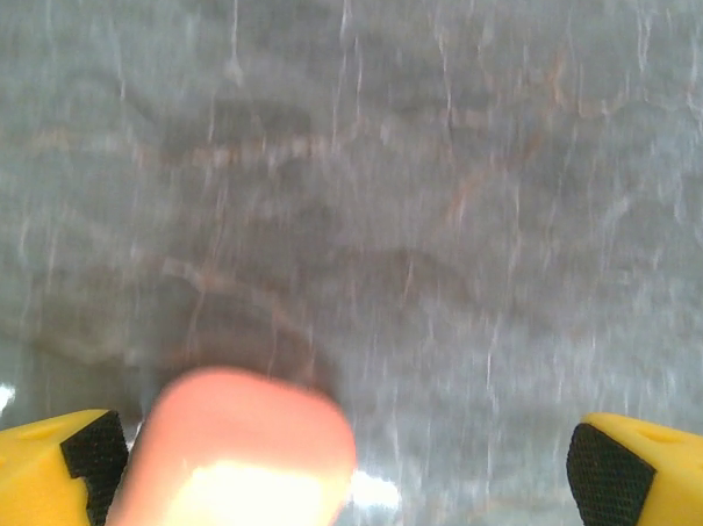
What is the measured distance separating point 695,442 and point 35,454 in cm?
10.5

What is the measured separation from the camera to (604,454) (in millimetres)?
80

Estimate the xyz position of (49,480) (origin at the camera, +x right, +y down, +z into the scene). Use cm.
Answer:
(-4.8, 3.4, 7.0)

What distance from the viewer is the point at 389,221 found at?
10.4cm

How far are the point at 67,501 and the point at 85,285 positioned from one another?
4.0cm

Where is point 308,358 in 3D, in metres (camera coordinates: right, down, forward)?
(-0.010, 0.022, 0.106)

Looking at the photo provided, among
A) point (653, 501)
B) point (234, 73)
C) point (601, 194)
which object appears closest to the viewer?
point (653, 501)

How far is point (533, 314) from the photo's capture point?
118mm

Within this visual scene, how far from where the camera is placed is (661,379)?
0.438 ft

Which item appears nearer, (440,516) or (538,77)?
(538,77)

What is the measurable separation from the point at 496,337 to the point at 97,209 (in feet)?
0.317

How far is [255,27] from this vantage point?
0.292 feet

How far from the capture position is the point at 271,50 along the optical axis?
0.297 ft

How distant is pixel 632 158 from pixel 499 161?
0.037m

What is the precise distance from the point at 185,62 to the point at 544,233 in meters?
0.090

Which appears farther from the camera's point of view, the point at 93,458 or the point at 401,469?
the point at 401,469

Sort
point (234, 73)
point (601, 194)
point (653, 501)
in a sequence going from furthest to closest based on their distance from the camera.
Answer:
point (601, 194) > point (234, 73) > point (653, 501)

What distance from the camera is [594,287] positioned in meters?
0.121

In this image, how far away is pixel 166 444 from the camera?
82mm

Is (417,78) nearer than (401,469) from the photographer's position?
Yes

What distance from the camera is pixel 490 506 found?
0.129 m

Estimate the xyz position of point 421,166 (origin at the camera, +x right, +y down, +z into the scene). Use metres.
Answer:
(0.016, -0.022, 0.103)

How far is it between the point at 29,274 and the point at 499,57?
4.29 inches
